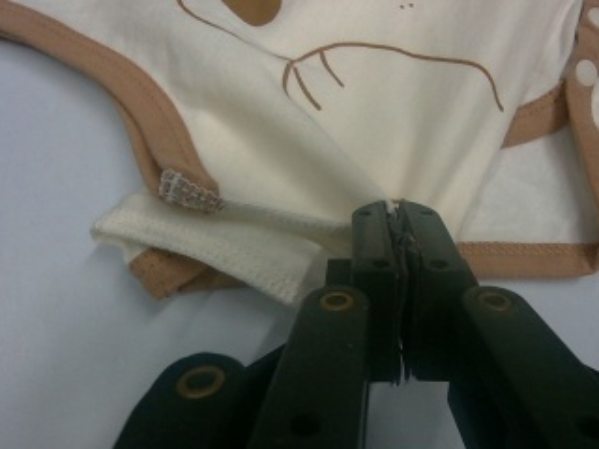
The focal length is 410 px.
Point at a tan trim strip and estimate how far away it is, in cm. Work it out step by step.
Position in the image: (541, 116)
Edge pixels: (526, 103), (544, 134)
Apparent size = √((544 − 526)² + (134 − 103)²) = 36 px
True size ≈ 1.2 cm
Depth = focal length × true size ÷ apparent size = 410 × 1.2 ÷ 36 = 13.7 cm
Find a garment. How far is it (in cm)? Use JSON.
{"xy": [307, 109], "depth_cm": 12.2}
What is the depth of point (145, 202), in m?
0.094
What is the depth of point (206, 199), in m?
0.093
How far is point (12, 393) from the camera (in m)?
0.095
